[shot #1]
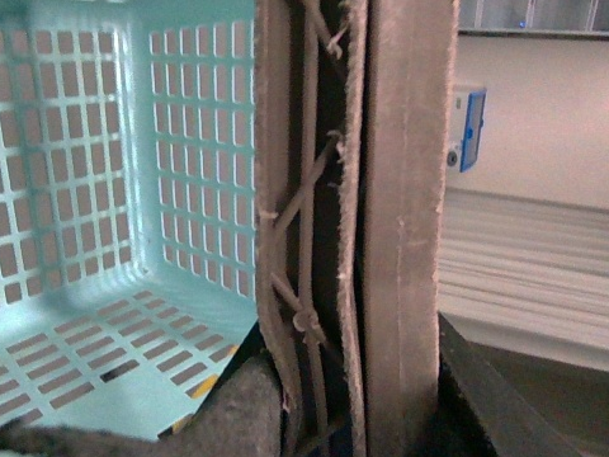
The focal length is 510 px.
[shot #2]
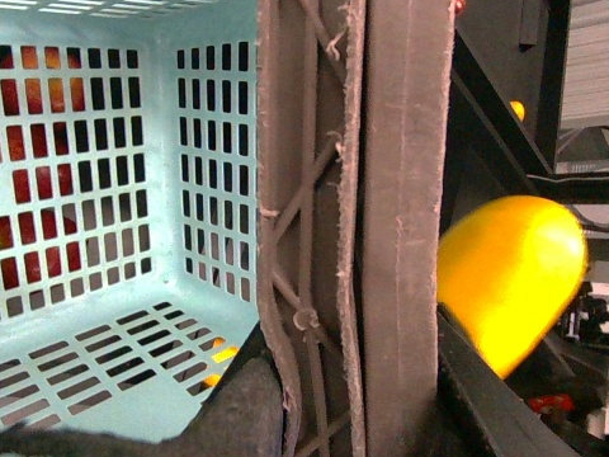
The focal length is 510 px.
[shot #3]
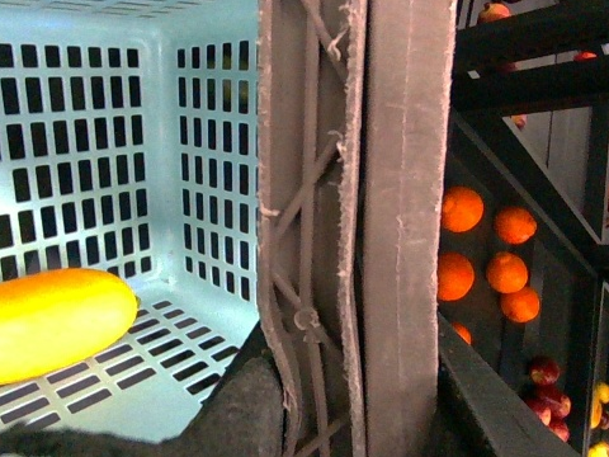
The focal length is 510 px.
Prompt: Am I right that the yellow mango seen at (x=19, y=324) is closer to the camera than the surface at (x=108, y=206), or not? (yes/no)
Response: yes

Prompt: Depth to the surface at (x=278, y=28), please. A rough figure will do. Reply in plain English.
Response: The distance from the camera to the surface at (x=278, y=28) comes out to 0.08 m.

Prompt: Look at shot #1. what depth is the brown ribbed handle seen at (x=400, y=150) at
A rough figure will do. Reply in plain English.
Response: The camera sees the brown ribbed handle seen at (x=400, y=150) at a depth of 0.07 m.

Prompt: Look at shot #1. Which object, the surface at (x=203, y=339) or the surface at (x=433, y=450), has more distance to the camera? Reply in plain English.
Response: From the camera's viewpoint, the farther of the surface at (x=203, y=339) and the surface at (x=433, y=450) is the surface at (x=203, y=339).

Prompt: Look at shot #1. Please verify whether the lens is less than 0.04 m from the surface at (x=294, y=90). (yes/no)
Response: no

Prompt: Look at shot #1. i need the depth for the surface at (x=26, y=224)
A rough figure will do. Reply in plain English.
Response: Relative to the camera, the surface at (x=26, y=224) sits at a depth of 0.34 m.

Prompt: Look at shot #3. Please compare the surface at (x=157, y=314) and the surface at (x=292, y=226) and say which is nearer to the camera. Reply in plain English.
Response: Between the surface at (x=157, y=314) and the surface at (x=292, y=226), the one closer to the camera is the surface at (x=292, y=226).

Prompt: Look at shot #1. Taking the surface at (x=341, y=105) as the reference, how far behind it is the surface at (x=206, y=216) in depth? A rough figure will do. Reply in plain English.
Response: The surface at (x=206, y=216) sits deeper in the scene than the surface at (x=341, y=105), by 0.29 m.

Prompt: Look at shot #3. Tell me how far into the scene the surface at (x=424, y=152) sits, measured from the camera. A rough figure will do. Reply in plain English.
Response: By my estimate, the surface at (x=424, y=152) is 0.07 m from the camera.

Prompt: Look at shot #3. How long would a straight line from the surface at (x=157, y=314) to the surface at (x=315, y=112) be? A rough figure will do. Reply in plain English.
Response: The 3D distance between the surface at (x=157, y=314) and the surface at (x=315, y=112) comes to 0.32 m.

